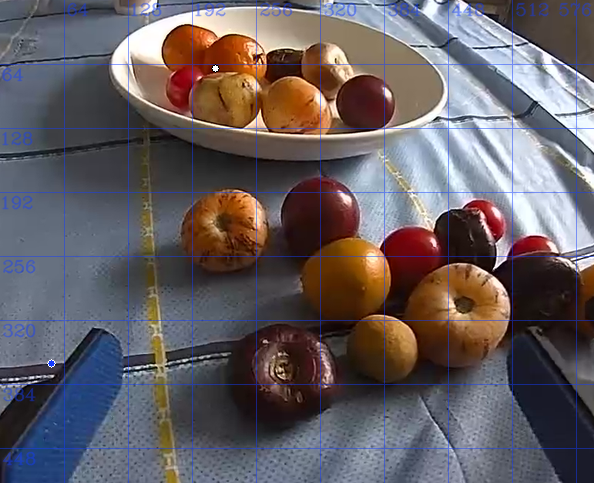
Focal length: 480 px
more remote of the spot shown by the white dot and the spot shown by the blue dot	the spot shown by the white dot
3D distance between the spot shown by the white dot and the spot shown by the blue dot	8.7 in
